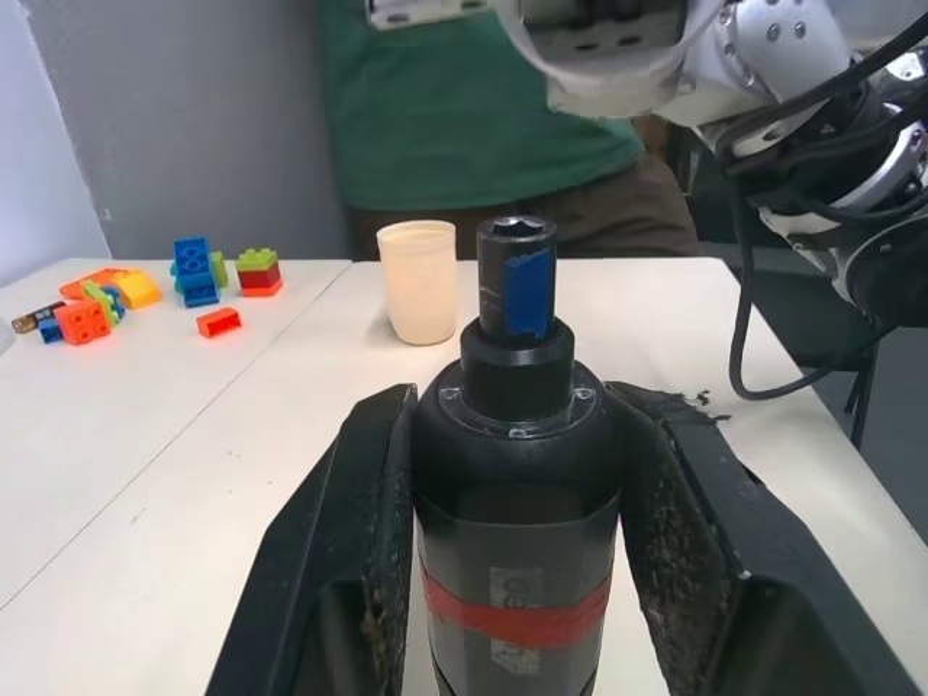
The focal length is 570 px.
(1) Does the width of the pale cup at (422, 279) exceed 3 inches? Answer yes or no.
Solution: No
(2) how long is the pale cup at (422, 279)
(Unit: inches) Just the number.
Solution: 4.0
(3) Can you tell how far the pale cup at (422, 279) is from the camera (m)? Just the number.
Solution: 0.434
